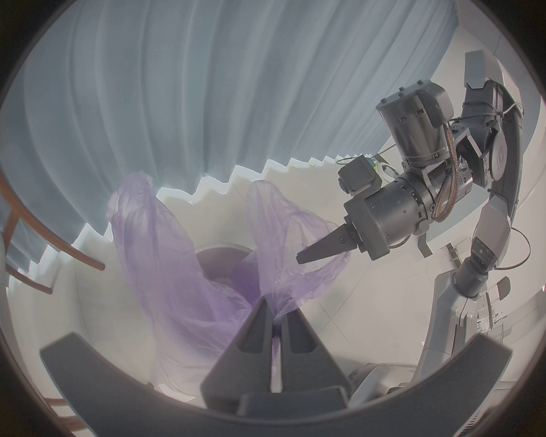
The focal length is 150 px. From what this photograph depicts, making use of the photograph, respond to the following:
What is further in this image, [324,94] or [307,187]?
[307,187]

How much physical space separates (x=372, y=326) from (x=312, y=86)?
3.577 ft

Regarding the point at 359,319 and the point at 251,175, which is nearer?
the point at 359,319

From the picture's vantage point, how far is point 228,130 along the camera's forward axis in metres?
0.445

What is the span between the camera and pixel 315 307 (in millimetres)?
485

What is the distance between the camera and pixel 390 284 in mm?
649

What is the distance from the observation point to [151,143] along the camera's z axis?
0.364 meters

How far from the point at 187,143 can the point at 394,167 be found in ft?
7.795

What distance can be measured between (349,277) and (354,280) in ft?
0.103

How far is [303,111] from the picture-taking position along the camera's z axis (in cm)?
58.9

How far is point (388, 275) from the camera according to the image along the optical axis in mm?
679

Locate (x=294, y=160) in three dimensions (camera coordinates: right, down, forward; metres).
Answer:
(0.149, -0.406, 0.978)

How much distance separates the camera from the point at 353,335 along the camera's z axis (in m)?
0.451

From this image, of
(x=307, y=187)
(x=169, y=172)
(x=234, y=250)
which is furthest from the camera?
(x=307, y=187)

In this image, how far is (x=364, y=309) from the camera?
530 millimetres

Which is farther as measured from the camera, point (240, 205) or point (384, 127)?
point (384, 127)

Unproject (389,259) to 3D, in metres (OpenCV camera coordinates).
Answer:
(0.717, 0.254, 0.749)

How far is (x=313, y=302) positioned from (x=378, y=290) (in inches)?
15.76

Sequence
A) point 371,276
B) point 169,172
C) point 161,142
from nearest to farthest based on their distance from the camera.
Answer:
point 161,142, point 169,172, point 371,276

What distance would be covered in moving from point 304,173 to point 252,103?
1.825 ft

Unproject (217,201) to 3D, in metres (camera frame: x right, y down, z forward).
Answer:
(-0.243, -0.078, 0.618)

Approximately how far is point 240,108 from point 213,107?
8.6 centimetres

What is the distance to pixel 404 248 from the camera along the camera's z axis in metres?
0.879
